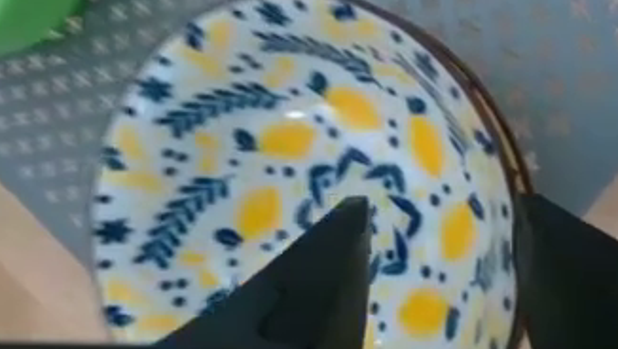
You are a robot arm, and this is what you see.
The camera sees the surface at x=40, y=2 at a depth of 231mm.
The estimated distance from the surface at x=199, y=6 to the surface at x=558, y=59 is 131mm.
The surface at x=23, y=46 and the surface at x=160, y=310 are 131mm apart.
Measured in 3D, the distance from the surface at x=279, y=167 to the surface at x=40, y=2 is 119mm.
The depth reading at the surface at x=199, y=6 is 229mm.
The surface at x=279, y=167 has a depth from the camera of 184mm.
